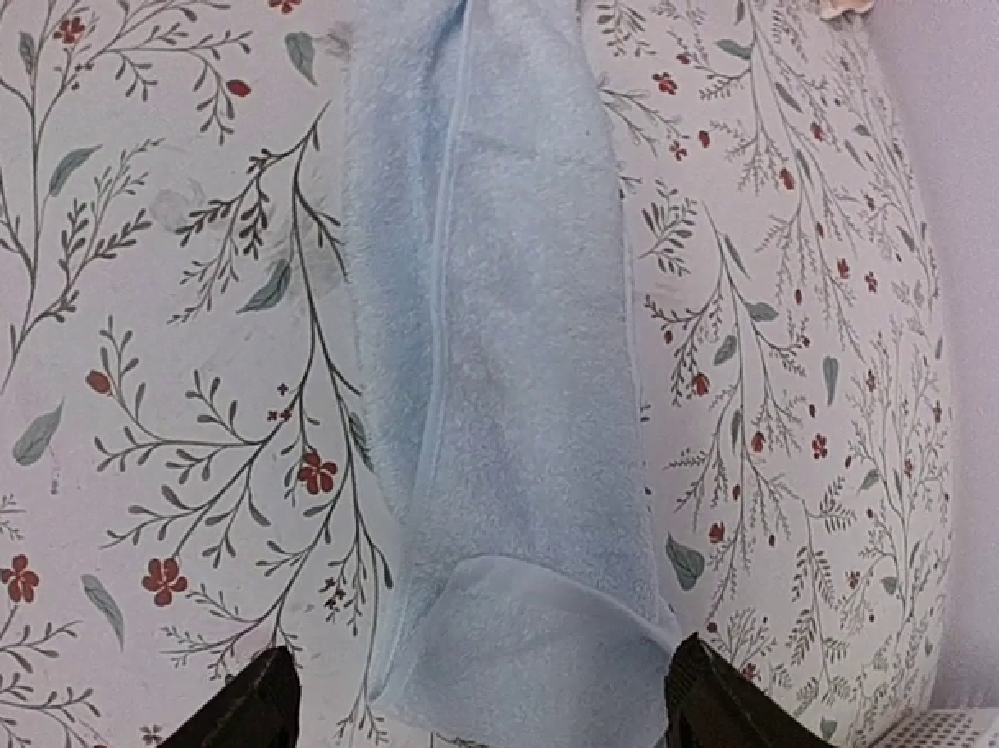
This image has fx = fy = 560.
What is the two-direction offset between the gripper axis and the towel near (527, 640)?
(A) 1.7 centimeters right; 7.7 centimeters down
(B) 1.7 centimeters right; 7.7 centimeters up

A

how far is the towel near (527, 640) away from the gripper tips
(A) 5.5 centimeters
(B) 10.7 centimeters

B

